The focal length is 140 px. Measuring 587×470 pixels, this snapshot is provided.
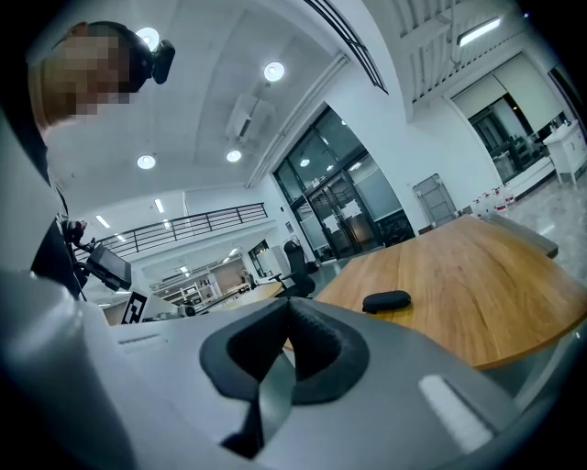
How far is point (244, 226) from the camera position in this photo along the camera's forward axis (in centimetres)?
501.3

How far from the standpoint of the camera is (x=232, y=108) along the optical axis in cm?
320.7

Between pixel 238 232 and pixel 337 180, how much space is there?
12.464 feet

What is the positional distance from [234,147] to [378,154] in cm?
461.6

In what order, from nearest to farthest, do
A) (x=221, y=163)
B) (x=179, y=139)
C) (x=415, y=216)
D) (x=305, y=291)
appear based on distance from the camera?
(x=305, y=291) → (x=415, y=216) → (x=179, y=139) → (x=221, y=163)

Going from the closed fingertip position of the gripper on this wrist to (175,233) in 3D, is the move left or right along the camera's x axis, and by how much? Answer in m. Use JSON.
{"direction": "left", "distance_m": 3.818}

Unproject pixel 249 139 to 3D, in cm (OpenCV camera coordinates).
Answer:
(-146.0, -328.7, 434.1)

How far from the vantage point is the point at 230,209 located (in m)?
5.14

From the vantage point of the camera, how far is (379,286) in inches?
21.00

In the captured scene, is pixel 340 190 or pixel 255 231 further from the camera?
pixel 255 231

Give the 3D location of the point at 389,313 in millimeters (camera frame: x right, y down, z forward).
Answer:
(319, 268, 352)

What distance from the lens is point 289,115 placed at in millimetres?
3545

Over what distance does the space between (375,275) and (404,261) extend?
17.3cm

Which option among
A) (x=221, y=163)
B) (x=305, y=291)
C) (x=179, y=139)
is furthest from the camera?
(x=221, y=163)

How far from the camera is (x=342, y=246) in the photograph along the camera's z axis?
4.33 meters

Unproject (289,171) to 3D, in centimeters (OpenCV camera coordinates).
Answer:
(-5.1, -235.1, 522.3)

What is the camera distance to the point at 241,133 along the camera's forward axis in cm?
338.1

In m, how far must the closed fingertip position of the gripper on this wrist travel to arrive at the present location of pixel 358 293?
0.63

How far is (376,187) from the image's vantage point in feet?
10.42

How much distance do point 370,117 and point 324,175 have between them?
206.5cm

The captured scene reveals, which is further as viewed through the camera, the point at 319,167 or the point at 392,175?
the point at 319,167

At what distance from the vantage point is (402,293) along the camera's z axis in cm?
34.2

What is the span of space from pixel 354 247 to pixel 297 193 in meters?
2.85

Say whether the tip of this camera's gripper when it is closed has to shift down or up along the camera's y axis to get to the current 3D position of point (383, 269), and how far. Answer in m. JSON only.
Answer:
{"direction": "down", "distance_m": 0.160}

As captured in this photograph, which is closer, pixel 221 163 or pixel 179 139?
pixel 179 139

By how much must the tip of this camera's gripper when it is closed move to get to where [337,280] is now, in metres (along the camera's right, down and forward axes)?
(0.329, 0.286, 0.777)

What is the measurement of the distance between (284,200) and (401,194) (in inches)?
157.57
